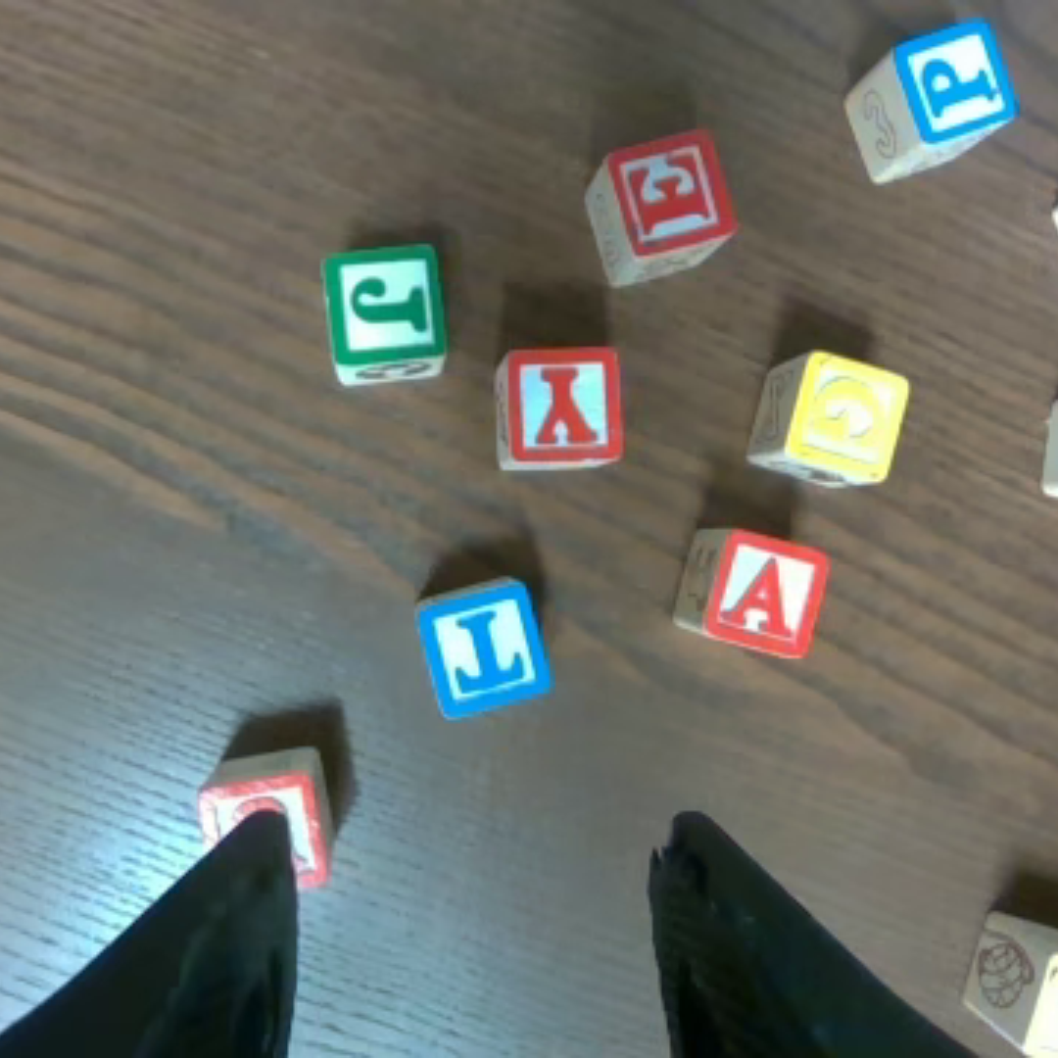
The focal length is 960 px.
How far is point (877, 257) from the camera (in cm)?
29.3
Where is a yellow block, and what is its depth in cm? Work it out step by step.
Location: (850, 401)
Edge pixels: (832, 472), (863, 361)
Size in pixels = √((863 − 832)² + (472 − 361)²) = 115 px
Physical size ≈ 3.1 cm
Depth = focal length × physical size / size in pixels = 960 × 3.1 / 115 = 25.9 cm
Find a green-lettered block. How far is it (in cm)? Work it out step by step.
Location: (380, 280)
Edge pixels: (379, 251), (393, 380)
Size in pixels = √((393 − 379)² + (380 − 251)²) = 130 px
Physical size ≈ 3.4 cm
Depth = focal length × physical size / size in pixels = 960 × 3.4 / 130 = 25.1 cm
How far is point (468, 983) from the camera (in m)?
0.282
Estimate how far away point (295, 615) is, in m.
0.279
